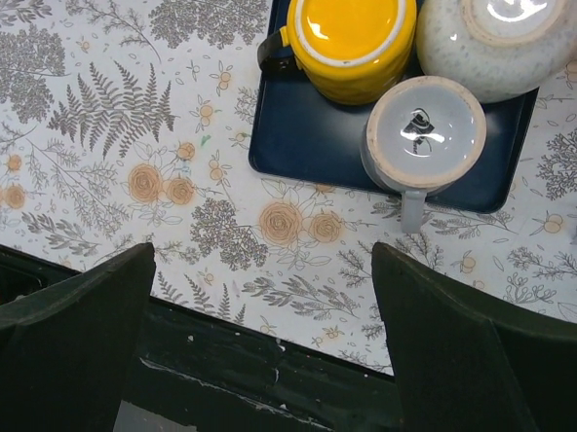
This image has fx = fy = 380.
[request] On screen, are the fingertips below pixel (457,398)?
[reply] Nope
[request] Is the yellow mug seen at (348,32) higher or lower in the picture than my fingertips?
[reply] Higher
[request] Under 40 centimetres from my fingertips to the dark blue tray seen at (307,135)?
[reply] Yep
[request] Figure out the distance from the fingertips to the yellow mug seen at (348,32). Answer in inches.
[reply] 6.6 inches
